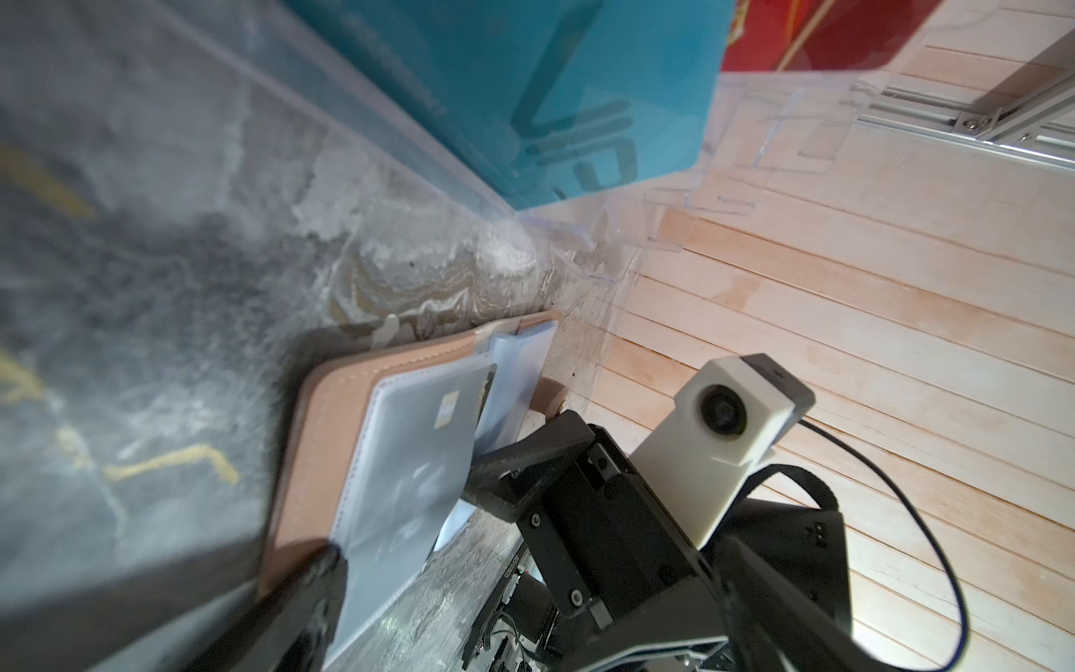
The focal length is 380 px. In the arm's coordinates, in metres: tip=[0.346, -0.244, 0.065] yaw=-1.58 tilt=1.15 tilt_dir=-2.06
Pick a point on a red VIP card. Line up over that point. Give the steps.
Red VIP card: at (785, 33)
Where the gripper would land: (395, 478)
Error right in the picture ≈ 0.084 m
Error up in the picture ≈ 0.085 m
Picture right, in the arm's axes = (cos(yaw), sin(yaw)) = (cos(-1.58), sin(-1.58)) = (-0.009, -1.000)
Picture up, in the arm's axes = (-sin(yaw), cos(yaw)) = (1.000, -0.009)
Move = error right × picture right + error up × picture up = 0.084 × (-0.009, -1.000) + 0.085 × (1.000, -0.009) = (0.084, -0.085) m
New position = tip + move = (0.346, -0.244) + (0.084, -0.085) = (0.430, -0.329) m
Length of the move = √(0.084² + (-0.085)²) = 0.120 m
Lined up before the move (within 0.02 m)? 0.120 ≥ 0.02, so no
